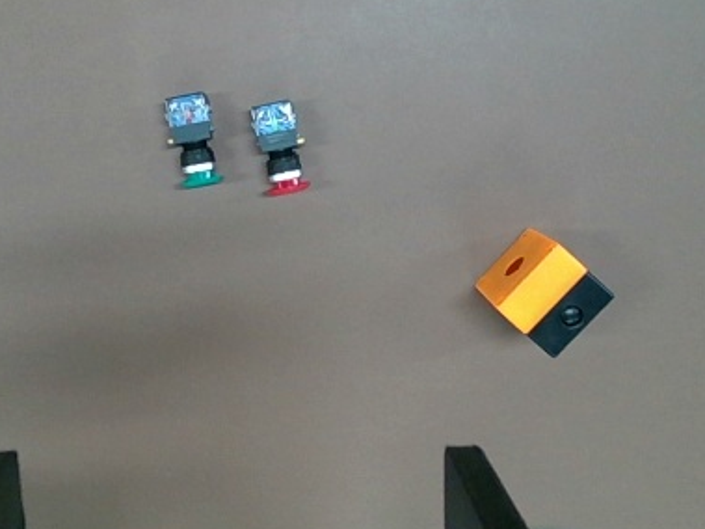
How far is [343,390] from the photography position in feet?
2.245

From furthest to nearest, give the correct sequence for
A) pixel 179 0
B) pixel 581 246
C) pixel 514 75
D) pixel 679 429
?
pixel 679 429 > pixel 581 246 > pixel 514 75 > pixel 179 0

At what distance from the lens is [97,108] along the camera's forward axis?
1.980 feet

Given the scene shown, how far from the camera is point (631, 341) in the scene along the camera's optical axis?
27.38 inches

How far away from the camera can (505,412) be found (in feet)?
2.304

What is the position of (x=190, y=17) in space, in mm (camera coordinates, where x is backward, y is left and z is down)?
(-592, 139, -211)

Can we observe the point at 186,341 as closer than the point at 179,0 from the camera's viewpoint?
No

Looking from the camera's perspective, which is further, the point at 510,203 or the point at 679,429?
the point at 679,429

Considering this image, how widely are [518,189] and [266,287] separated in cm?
24.1

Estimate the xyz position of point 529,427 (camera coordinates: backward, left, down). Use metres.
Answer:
(-0.708, -0.163, 0.151)

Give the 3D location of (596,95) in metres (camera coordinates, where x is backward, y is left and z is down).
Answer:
(-0.638, -0.211, -0.147)

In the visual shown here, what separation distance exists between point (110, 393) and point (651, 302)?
505 mm

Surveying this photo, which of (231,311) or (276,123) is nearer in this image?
(276,123)

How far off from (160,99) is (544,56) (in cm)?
33.4

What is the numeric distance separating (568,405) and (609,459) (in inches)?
2.70

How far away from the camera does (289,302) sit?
66.0cm

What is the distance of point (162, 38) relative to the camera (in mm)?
594

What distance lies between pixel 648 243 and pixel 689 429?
0.186m

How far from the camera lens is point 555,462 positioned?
0.718m

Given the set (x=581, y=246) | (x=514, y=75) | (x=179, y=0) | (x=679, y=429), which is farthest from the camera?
(x=679, y=429)

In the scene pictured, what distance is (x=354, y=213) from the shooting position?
2.116 feet

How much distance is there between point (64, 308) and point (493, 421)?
0.413m

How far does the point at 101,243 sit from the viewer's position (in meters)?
0.632
